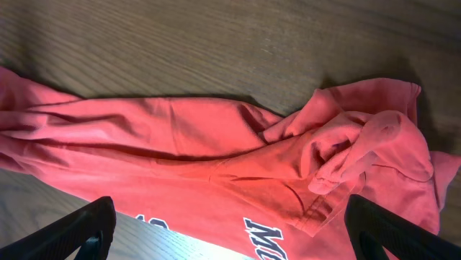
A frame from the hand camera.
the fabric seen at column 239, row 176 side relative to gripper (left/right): Right
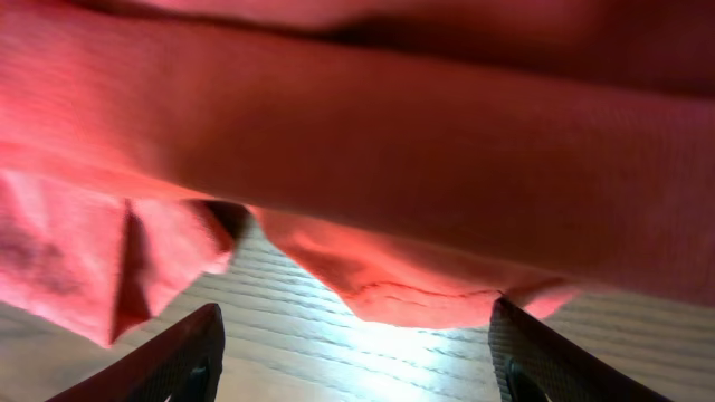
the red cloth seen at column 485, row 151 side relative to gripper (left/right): Right
